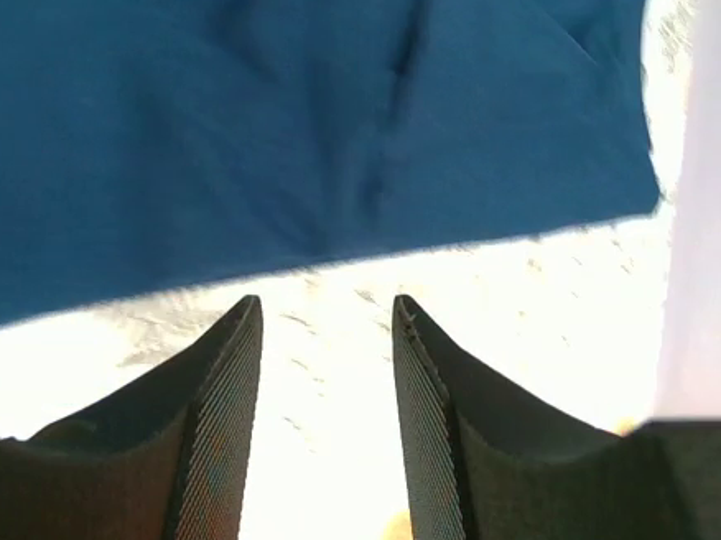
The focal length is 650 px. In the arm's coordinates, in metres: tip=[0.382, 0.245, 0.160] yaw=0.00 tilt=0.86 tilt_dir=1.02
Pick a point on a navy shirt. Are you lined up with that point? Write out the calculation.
Navy shirt: at (190, 53)
Going straight down, the gripper lands at: (154, 223)
Gap right in the picture ~ 0.017 m
Gap up in the picture ~ 0.069 m
Picture right, in the arm's axes = (cos(yaw), sin(yaw)) = (cos(0.00), sin(0.00)) = (1.000, 0.000)
Picture up, in the arm's axes = (-sin(yaw), cos(yaw)) = (0.000, 1.000)
Move = gap right * picture right + gap up * picture up = 0.017 * (1.000, 0.000) + 0.069 * (0.000, 1.000) = (0.017, 0.069) m
New position = tip + move = (0.382, 0.245) + (0.017, 0.069) = (0.399, 0.314) m
Length of the move = sqrt(0.017**2 + 0.069**2) = 0.071 m
Lined up (within 0.02 m)? 0.071 >= 0.02, so no
